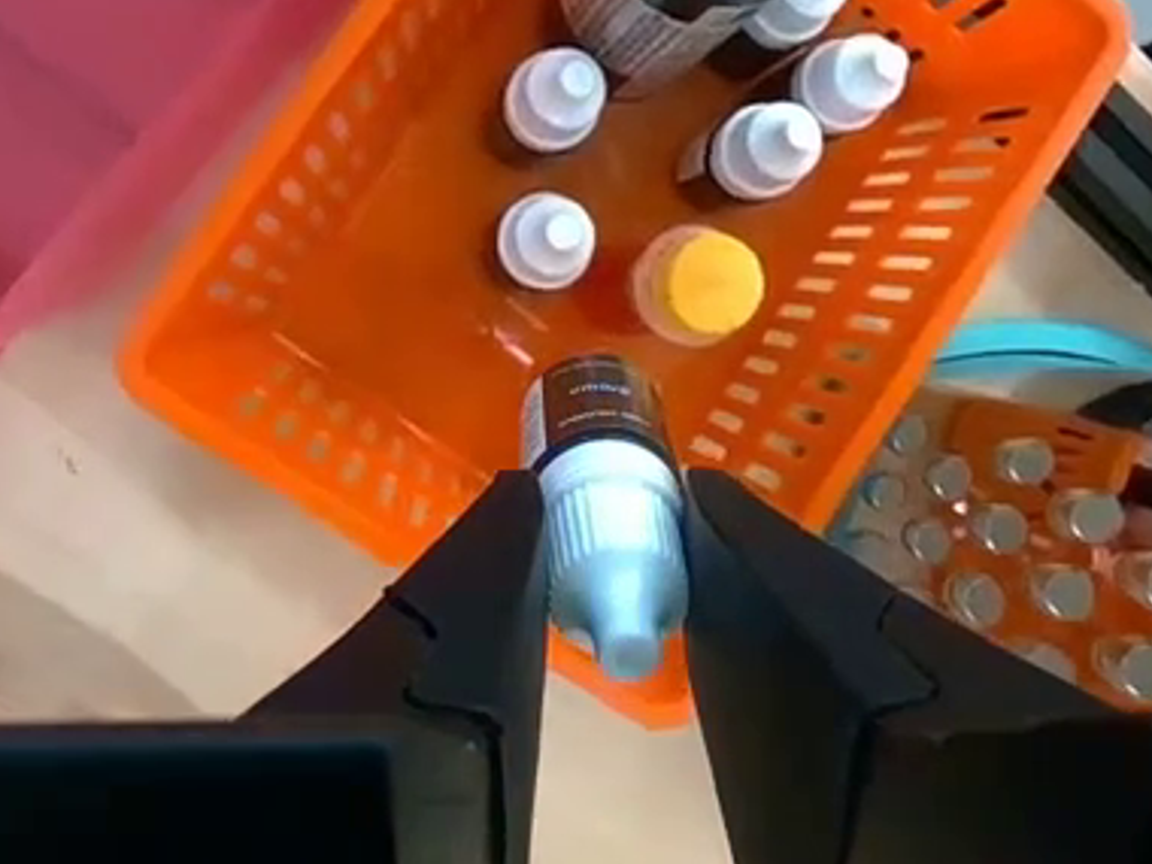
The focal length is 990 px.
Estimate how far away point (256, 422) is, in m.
0.165
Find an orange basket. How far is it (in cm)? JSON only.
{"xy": [338, 350], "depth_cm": 21.1}
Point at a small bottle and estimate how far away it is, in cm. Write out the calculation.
Position in the image: (701, 271)
Edge pixels: (670, 340), (723, 234)
Apparent span = √((723 - 670)² + (340 - 234)²) = 119 px
Physical span ≈ 2.0 cm
Distance = focal length × physical span / apparent span = 990 × 2.0 / 119 = 16.6 cm
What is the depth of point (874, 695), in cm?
6.1
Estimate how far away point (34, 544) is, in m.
0.205
